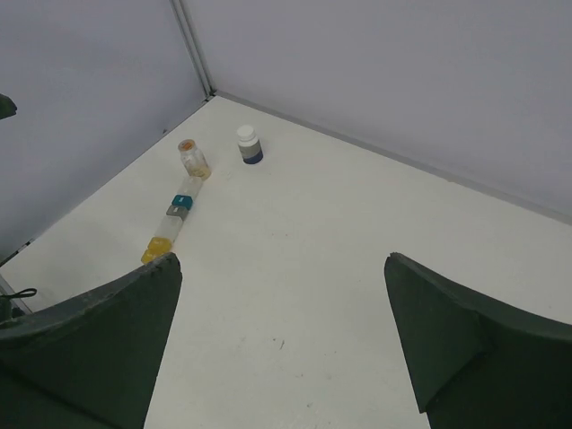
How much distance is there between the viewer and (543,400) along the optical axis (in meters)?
0.061

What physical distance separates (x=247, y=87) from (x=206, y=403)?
78.7cm

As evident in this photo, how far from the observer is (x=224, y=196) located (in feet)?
2.585

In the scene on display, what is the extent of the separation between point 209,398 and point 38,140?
0.682m

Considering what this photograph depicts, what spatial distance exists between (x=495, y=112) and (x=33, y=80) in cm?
90.7

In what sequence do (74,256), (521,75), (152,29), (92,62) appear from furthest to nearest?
(152,29) → (92,62) → (74,256) → (521,75)

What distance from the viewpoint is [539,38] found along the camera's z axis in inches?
19.08

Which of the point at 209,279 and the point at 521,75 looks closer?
the point at 521,75

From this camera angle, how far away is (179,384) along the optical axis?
551mm

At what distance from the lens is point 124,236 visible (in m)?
0.758

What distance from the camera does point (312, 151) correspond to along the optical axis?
836 millimetres

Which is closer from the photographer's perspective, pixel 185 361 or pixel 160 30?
pixel 185 361

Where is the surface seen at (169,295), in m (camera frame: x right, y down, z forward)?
(-0.045, 0.031, 0.134)

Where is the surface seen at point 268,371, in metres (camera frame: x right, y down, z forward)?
(-0.027, 0.246, 0.544)

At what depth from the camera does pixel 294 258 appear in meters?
0.662

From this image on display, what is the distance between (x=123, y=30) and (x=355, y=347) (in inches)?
34.15

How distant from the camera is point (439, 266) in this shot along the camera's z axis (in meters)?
0.608

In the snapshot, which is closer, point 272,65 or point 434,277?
point 434,277

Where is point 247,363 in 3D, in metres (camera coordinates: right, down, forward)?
(-0.062, 0.238, 0.557)

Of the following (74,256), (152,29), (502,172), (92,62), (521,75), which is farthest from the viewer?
(152,29)

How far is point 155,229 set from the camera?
758 millimetres

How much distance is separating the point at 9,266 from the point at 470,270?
93.6cm

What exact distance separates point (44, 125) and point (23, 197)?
17.9cm
